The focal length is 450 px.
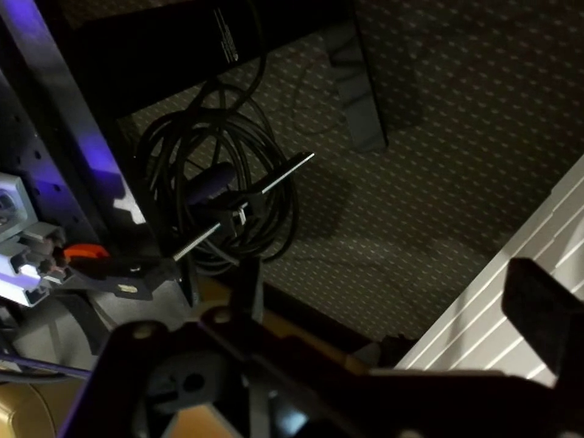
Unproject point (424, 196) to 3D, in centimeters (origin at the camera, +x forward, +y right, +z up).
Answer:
(103.4, 30.9, 5.2)

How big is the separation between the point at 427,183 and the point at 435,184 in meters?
0.02

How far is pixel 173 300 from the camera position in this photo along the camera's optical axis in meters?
0.34

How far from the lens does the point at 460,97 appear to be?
2.919 ft

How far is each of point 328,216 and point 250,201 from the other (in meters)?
0.83

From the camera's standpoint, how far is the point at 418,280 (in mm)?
1158

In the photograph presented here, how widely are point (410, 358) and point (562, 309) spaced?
3.141 ft

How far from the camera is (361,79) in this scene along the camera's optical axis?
92.4cm

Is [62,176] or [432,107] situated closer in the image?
[62,176]

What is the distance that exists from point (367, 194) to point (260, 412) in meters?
1.03

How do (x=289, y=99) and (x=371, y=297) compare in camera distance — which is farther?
(x=371, y=297)

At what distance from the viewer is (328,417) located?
7.6 cm

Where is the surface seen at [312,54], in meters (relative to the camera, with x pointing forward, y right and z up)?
(0.981, 0.046, 0.361)

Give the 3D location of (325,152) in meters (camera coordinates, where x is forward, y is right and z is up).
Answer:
(1.093, 0.082, 0.163)

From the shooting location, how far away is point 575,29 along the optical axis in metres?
0.75

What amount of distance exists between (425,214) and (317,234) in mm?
311

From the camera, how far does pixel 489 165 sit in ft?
3.06

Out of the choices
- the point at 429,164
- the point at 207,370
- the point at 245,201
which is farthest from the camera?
the point at 429,164

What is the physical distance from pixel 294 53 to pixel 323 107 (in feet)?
0.44

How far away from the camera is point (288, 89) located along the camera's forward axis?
1.05 metres

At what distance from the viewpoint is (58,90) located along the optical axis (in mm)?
277

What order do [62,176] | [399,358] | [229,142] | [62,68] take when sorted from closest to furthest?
[62,68]
[62,176]
[229,142]
[399,358]

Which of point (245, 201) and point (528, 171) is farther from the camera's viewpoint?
point (528, 171)
